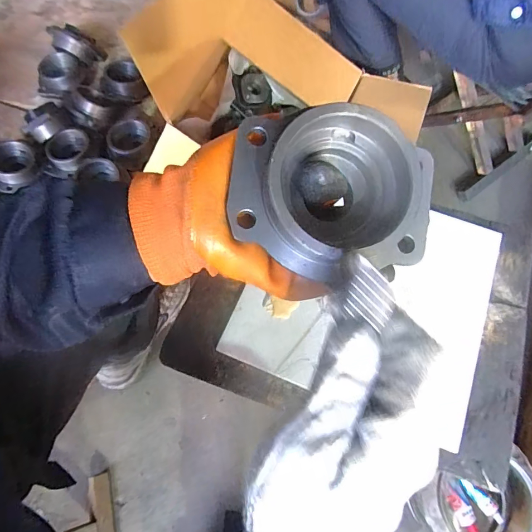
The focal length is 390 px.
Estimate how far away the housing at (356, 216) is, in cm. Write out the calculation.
Edges: (228, 192), (432, 192)
Actual size: about 12.6 cm
Apparent size = 432 - 228 = 204 px
Distance from the camera = focal length * actual size / apparent size = 390 * 12.6 / 204 = 24.1 cm
